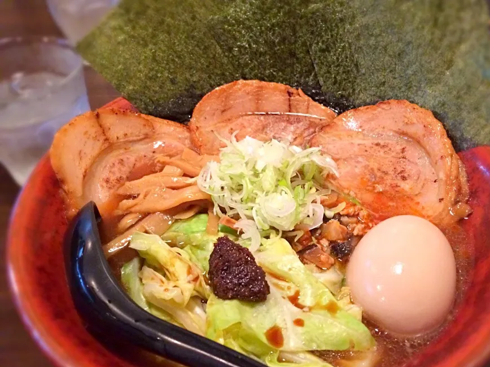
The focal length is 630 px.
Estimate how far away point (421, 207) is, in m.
0.299
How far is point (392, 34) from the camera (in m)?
0.299
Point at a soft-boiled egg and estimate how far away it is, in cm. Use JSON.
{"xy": [404, 275], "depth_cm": 26.1}
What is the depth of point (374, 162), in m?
0.311
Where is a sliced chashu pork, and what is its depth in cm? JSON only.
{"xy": [396, 162], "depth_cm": 30.8}
